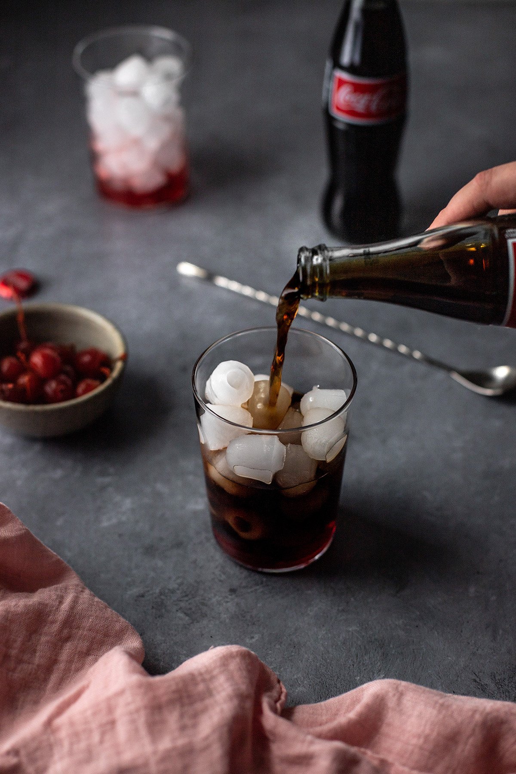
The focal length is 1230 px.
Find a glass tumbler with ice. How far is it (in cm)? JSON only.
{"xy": [273, 446], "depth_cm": 59.1}
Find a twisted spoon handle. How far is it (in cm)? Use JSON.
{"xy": [308, 314], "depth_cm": 83.2}
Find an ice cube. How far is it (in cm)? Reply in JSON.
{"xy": [256, 456], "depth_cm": 59.5}
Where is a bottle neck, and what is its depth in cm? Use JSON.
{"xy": [340, 256], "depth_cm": 60.8}
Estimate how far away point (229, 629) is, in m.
0.627
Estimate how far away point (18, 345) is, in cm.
73.4
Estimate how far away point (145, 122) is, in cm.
88.9
